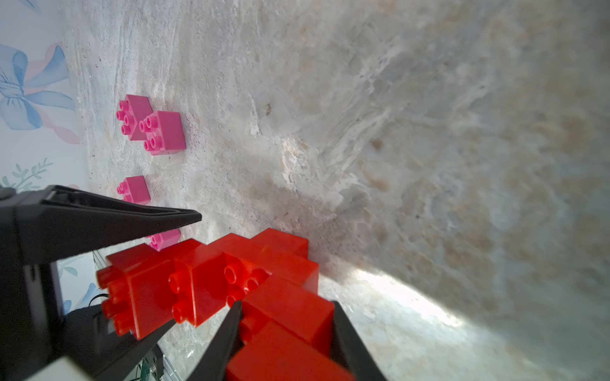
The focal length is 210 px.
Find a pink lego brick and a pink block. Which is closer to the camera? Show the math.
Pink lego brick: at (132, 188), depth ≈ 26.0 cm
Pink block: at (162, 124), depth ≈ 18.2 cm
Comparison: 18.2 < 26.0
Answer: pink block
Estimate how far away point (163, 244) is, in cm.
22.6
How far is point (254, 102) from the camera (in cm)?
13.8
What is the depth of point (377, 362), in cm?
11.8
